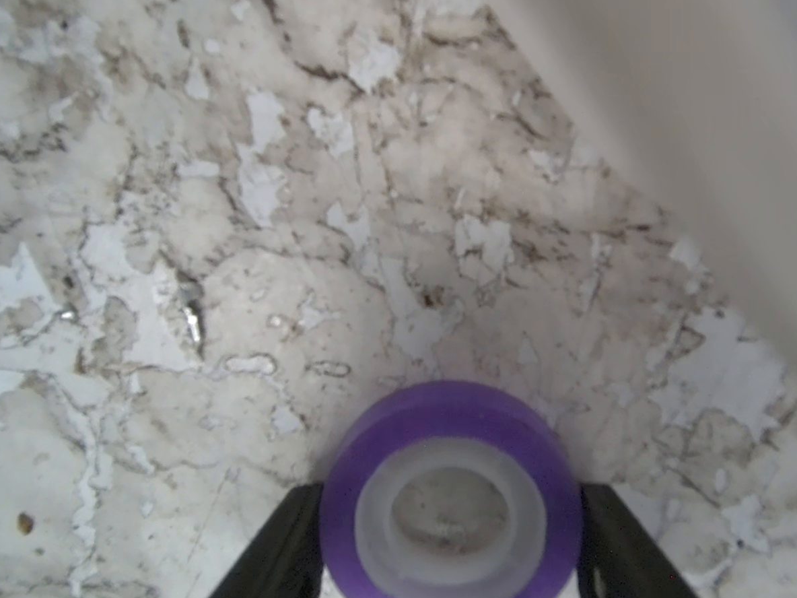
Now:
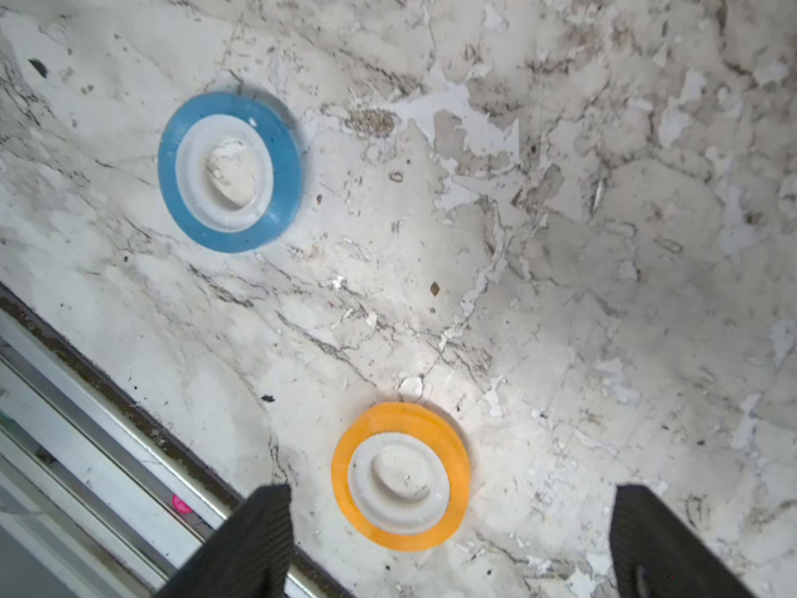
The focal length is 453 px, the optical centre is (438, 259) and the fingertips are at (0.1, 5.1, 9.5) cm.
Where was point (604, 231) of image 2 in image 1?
[228, 374]
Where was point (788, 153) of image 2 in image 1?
[447, 186]
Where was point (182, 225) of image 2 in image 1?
out of view
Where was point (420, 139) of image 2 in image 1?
out of view
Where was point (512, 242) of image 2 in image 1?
[105, 427]
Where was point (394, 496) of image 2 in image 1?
out of view
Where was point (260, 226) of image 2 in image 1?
out of view
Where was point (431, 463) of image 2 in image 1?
out of view
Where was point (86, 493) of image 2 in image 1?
out of view
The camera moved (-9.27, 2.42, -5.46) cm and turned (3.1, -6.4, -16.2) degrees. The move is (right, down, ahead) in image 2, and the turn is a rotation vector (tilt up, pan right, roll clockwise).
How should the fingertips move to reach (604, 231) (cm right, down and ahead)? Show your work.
Same point in image 1: (228, 374)
Lens distortion: small
With the camera's turn undone = (228, 374) rotated by (-3.1, 6.4, 16.2) degrees = (258, 340)
Shift in x = 258 − 604 = -346 px
Pixels from centre = 258 − 438 = -180 px
Depth = (focal length × move right − pixels from centre × move ahead) / shift = (453 × (-9.27) − (-180) × (-5.46)) / (-346) = (-4199.31 − 982.8) / (-346) = -5182.11 / (-346) = 15.0 cm
Right of the camera = (x − centre x) × depth / focal length = (604 − 438) × 15.0 / 453 = 5.5 cm
Down from the camera = (y − centre y) × depth / focal length = (231 − 259) × 15.0 / 453 = -0.9 cm
Offset = (right, down, depth) − fingertips = (5.5, -0.9, 15.0) − (0.1, 5.1, 9.5) = (5.4, -6.0, 5.5) cm
If I closed now, would that point be between the fingertips? no
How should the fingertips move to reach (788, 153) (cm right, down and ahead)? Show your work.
Same point in image 1: (447, 186)
Lens distortion: small
With the camera's turn undone = (447, 186) rotated by (-3.1, 6.4, 16.2) degrees = (514, 223)
Shift in x = 514 − 788 = -274 px
Pixels from centre = 514 − 438 = 76 px
Depth = (focal length × move right − pixels from centre × move ahead) / shift = (453 × (-9.27) − 76 × (-5.46)) / (-274) = (-4199.31 − (-414.96)) / (-274) = -3784.35 / (-274) = 13.8 cm
Right of the camera ≈ 10.7 cm
Down from the camera ≈ -3.0 cm
Offset = (right, down, depth) − fingertips = (10.7, -3.0, 13.8) − (0.1, 5.1, 9.5) = (10.6, -8.1, 4.3) cm
If I closed now, would that point be between the fingertips? no
